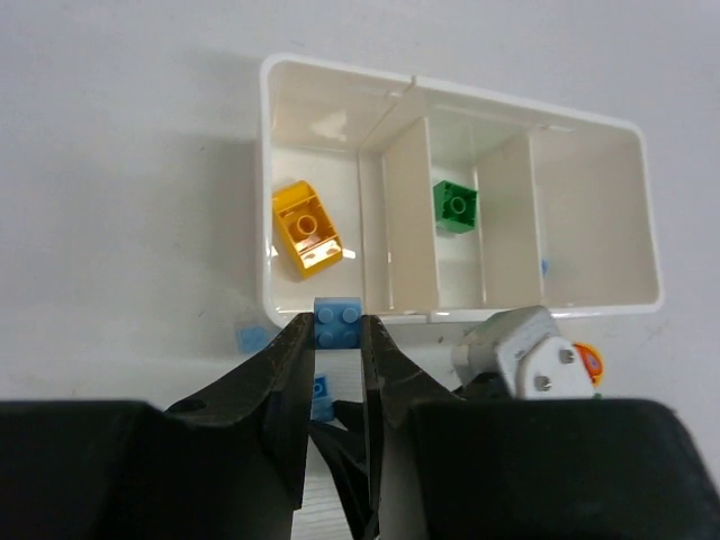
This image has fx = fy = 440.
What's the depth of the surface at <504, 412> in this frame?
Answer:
I'd say 1.3 inches.
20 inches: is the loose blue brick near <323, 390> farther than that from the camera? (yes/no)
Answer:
No
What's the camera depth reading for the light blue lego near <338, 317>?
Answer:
About 5.9 inches.
